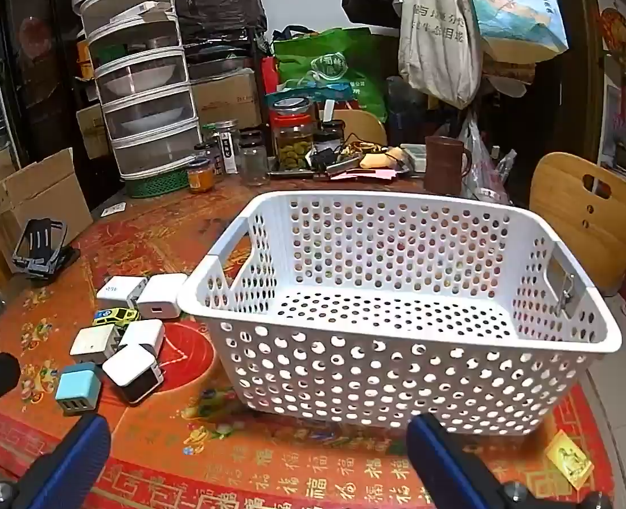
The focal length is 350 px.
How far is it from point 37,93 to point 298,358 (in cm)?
162.1

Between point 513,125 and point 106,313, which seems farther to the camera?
point 513,125

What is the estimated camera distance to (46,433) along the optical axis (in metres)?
0.240

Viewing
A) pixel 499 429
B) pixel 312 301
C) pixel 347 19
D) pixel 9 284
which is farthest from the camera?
pixel 347 19

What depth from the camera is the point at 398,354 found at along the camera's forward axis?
19.1 cm

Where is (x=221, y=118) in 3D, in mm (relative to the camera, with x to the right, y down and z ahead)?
(-310, -504, 1172)

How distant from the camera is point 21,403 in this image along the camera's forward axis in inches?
10.58

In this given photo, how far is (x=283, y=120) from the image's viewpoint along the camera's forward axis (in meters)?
0.789

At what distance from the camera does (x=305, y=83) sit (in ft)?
3.888

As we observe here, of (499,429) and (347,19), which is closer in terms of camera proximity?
(499,429)

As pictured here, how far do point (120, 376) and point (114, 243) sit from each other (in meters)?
0.416

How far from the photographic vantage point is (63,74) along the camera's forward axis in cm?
106.3

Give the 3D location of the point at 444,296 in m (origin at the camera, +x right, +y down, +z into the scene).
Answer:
(0.151, 0.042, 0.376)

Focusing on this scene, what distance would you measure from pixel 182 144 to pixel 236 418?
2.471ft

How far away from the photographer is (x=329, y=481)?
21.9 cm

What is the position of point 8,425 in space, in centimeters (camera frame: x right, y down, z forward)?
(-33.2, 17.7, 23.9)

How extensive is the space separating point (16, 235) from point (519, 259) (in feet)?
2.659

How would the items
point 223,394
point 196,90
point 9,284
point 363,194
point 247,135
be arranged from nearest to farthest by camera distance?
1. point 223,394
2. point 363,194
3. point 9,284
4. point 247,135
5. point 196,90

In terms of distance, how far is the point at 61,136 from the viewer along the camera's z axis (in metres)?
1.151

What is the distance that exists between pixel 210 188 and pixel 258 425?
0.662 m

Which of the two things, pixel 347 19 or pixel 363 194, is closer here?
pixel 363 194

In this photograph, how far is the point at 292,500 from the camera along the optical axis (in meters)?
0.205

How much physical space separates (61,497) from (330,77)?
4.424 feet
